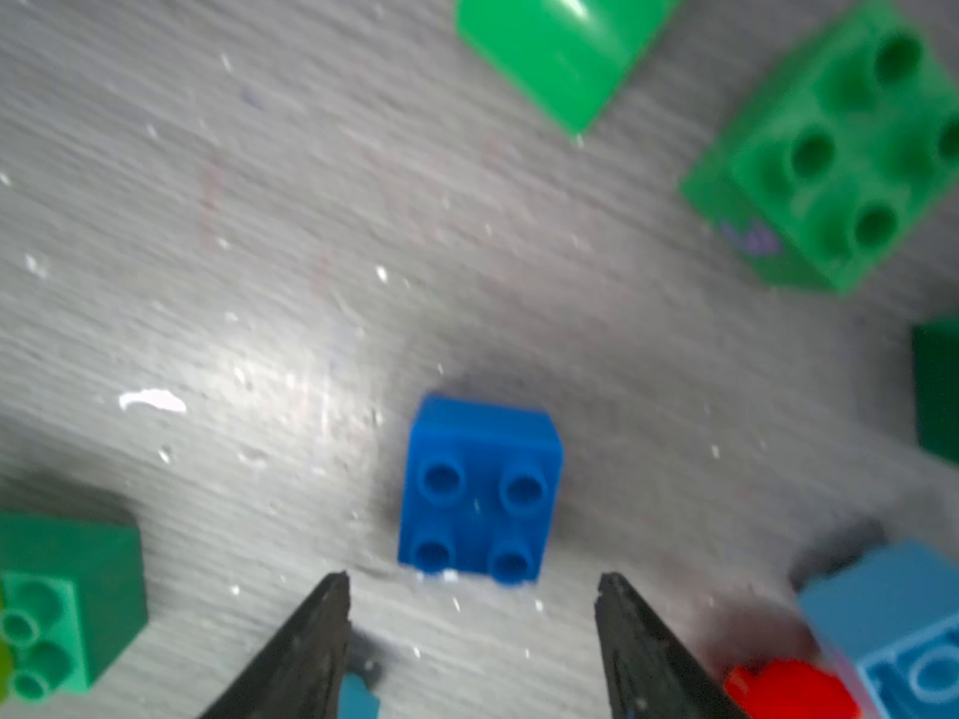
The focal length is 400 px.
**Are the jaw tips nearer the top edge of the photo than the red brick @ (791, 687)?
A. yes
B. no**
A

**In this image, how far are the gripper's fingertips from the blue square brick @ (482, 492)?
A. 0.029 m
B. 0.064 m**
A

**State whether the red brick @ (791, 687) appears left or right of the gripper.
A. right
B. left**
A

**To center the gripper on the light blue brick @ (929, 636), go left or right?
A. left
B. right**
B

